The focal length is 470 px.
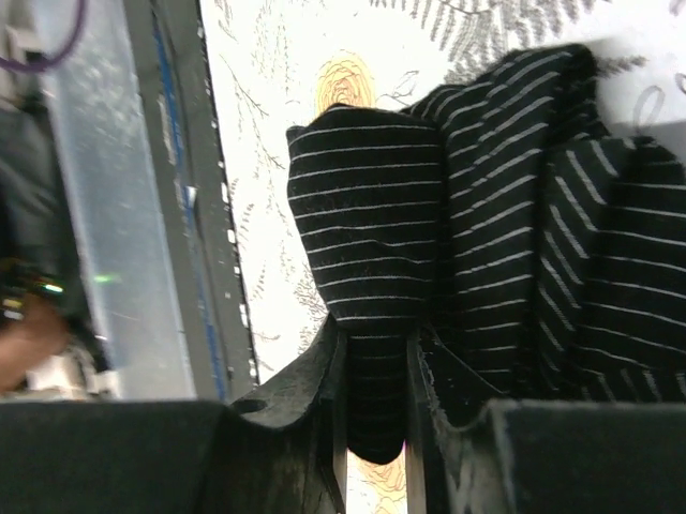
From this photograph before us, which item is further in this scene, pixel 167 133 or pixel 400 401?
pixel 167 133

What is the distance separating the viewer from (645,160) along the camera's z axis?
3.36 inches

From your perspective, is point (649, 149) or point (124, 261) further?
point (124, 261)

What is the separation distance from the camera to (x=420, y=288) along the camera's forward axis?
0.392ft

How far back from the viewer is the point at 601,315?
0.312 feet

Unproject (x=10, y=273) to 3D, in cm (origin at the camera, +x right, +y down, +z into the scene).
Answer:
(-56.9, 2.9, 83.9)

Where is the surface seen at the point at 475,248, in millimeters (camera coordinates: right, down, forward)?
(33, -2, 112)

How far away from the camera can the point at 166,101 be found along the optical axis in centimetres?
31.7

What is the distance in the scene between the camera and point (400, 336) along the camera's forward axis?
0.12 m

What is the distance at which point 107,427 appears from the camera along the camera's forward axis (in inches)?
1.34

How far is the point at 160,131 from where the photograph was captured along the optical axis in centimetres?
33.7

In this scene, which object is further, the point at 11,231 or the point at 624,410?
the point at 11,231

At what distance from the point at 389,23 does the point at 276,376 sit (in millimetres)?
119

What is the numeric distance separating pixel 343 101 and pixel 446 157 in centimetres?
7.1

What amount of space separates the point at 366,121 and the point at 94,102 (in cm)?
45.1

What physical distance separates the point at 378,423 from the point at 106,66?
1.376 ft

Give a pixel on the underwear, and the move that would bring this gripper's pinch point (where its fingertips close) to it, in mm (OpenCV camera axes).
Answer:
[566, 236], offset (36, -25, -53)

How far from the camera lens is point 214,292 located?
1.053ft
